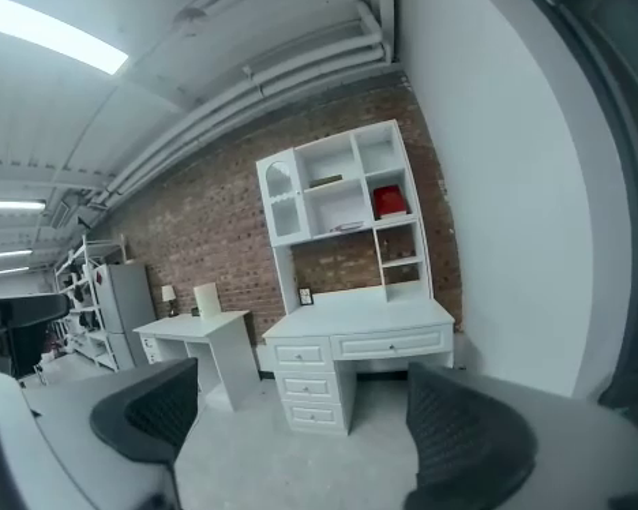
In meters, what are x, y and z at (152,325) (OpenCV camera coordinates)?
(-1.817, 0.763, 1.777)

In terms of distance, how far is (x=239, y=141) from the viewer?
5.906 feet

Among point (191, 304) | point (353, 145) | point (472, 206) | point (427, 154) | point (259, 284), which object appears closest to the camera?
point (472, 206)

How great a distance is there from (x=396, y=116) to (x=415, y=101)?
0.728 ft

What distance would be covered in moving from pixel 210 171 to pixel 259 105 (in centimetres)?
82.6

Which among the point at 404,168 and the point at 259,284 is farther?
the point at 259,284

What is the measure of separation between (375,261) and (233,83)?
2.110 meters

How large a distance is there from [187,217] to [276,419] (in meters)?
2.154

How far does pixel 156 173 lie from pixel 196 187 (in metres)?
0.829

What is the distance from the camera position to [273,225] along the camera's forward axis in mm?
1414

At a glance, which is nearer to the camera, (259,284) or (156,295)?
(259,284)

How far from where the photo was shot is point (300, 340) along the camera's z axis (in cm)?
106.4

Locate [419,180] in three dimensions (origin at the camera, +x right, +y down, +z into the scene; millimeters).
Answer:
(764, -564, 1472)

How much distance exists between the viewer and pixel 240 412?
1.376m

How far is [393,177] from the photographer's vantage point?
1378 millimetres

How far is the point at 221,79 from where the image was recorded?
1488mm

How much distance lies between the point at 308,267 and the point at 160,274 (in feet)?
6.564

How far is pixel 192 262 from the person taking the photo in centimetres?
203.6

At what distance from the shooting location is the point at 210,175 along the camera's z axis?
1.903 m

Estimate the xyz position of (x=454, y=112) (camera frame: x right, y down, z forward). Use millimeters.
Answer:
(785, -811, 957)

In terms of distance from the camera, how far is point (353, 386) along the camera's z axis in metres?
1.386

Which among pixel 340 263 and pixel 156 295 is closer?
pixel 340 263

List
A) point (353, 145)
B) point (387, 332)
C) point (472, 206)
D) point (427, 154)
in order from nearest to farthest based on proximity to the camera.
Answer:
1. point (387, 332)
2. point (472, 206)
3. point (353, 145)
4. point (427, 154)
